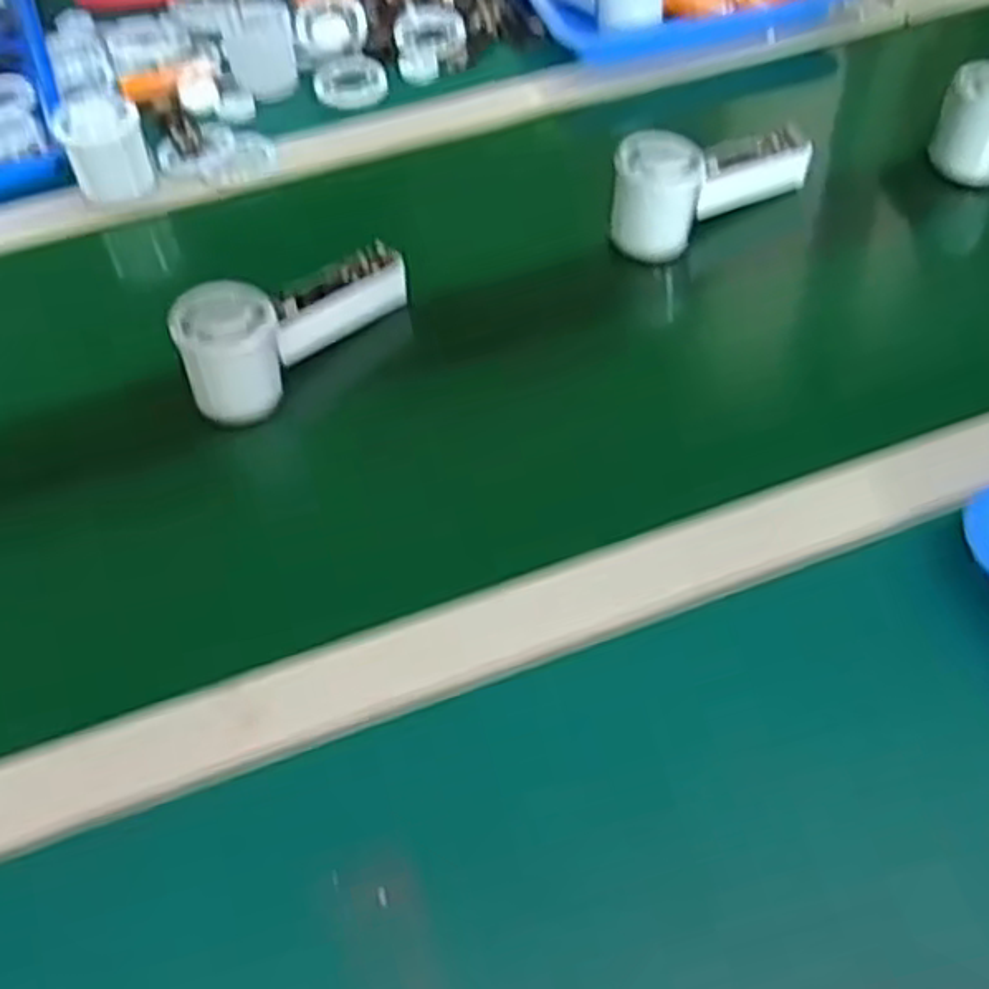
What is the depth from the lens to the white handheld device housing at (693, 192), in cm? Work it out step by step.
Edges: (612, 189), (804, 184)
Real size across the view ~ 12.9 cm
Size in pixels = sqrt((804 - 612)**2 + (189 - 184)**2) = 192 px
Focal length ~ 1010 px
Distance from the camera = focal length * real size / size in pixels = 1010 * 12.9 / 192 = 67.9 cm
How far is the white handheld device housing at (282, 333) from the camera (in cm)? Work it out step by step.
Edges: (172, 344), (408, 286)
Real size across the view ~ 14.6 cm
Size in pixels = sqrt((408 - 172)**2 + (344 - 286)**2) = 243 px
Distance from the camera = focal length * real size / size in pixels = 1010 * 14.6 / 243 = 60.7 cm
